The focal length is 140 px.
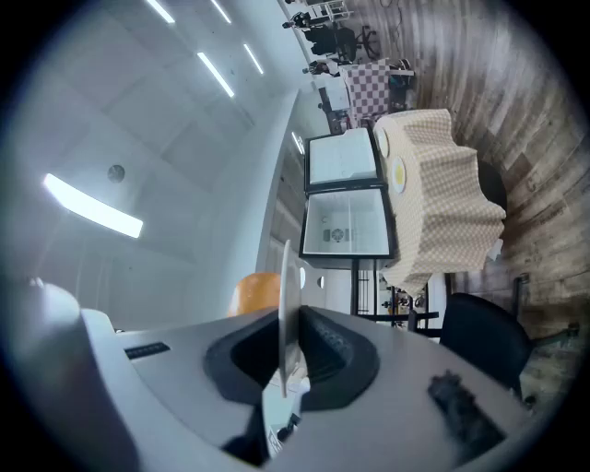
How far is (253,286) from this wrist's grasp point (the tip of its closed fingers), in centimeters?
3.7

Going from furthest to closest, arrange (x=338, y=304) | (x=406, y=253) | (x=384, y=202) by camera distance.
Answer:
1. (x=338, y=304)
2. (x=384, y=202)
3. (x=406, y=253)

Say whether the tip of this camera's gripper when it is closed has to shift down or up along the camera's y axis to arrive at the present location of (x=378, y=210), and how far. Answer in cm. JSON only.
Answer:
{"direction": "up", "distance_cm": 19.7}

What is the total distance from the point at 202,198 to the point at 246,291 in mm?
2957

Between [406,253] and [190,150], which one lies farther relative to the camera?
[190,150]

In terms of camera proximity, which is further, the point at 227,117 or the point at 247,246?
the point at 227,117

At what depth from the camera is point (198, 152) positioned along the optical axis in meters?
2.185

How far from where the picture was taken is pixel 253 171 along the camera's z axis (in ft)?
7.943

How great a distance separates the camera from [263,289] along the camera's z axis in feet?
0.399

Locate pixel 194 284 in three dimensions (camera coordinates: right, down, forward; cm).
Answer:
(-174.1, 83.1, 200.3)

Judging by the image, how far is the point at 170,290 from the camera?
5.508 ft

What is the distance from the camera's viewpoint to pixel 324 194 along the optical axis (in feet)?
2.583

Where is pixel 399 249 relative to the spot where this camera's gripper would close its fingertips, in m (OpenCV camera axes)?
(0.485, 0.009, 0.448)

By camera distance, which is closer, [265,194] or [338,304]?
[265,194]

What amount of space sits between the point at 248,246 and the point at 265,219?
1.470 feet

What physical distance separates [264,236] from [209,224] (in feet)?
3.998

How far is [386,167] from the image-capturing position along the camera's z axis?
616 mm

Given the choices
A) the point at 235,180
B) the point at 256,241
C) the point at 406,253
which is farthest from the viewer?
the point at 235,180

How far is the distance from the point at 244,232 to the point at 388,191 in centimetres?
181.6

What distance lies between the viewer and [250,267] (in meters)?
1.723

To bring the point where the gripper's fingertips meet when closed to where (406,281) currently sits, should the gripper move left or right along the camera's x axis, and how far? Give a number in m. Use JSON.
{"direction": "right", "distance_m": 0.492}

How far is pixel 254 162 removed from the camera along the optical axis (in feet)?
8.212

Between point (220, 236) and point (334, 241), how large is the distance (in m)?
1.930

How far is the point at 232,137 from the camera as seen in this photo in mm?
2893

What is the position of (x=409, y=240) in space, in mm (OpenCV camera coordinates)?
(438, 16, 449)

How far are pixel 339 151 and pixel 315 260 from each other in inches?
25.49

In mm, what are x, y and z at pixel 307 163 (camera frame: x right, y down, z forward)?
(73, -456, 818)
